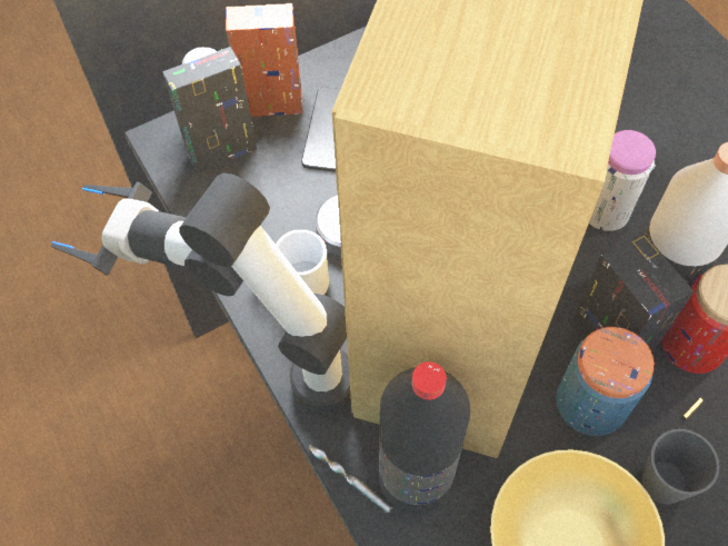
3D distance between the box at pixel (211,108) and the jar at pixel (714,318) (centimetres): 67.9
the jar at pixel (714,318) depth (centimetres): 102.2
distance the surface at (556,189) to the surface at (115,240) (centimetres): 57.1
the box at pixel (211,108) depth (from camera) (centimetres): 120.0
